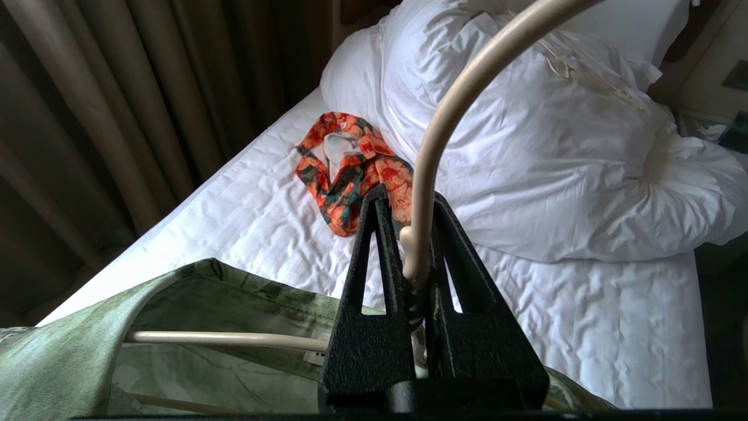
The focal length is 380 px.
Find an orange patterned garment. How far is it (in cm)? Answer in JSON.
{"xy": [351, 169], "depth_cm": 86.1}
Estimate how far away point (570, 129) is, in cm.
76.1
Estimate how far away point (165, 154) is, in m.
1.503
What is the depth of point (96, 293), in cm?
75.7
